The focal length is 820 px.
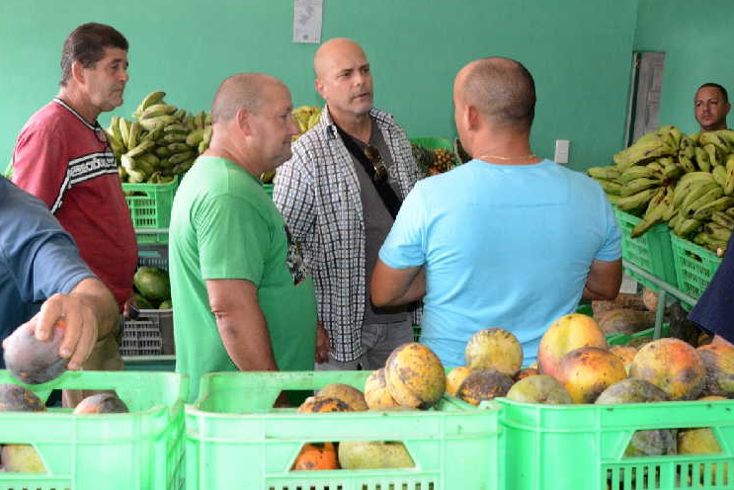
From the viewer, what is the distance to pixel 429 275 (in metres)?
2.32

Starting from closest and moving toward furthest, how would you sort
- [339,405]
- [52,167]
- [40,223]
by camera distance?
[339,405] → [40,223] → [52,167]

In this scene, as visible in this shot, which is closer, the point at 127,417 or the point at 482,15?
the point at 127,417

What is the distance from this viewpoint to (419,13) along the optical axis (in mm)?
6256

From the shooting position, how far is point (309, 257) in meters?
3.18

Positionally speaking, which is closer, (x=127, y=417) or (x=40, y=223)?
(x=127, y=417)

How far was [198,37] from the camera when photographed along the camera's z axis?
6.04 metres

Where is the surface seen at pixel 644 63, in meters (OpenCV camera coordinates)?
(3.60, -2.35, 10.67)

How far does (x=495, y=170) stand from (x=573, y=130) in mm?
4674

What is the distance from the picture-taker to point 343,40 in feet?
11.2

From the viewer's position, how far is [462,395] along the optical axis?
4.78 feet

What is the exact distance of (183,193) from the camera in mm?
2416

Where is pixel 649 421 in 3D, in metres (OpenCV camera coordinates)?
(0.42, 0.26, 1.23)

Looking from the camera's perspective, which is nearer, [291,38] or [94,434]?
[94,434]

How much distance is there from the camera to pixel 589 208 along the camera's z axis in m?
2.27

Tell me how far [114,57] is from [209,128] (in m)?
1.44

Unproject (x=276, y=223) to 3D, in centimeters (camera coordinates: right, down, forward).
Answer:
(-27, -6, 248)

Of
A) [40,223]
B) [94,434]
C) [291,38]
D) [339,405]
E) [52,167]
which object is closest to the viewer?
[94,434]

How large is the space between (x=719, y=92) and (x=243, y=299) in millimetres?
4465

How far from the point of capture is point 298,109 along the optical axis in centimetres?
516

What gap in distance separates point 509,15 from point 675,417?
18.4ft

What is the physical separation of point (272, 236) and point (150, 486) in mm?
1369

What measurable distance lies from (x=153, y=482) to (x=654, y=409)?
732 mm
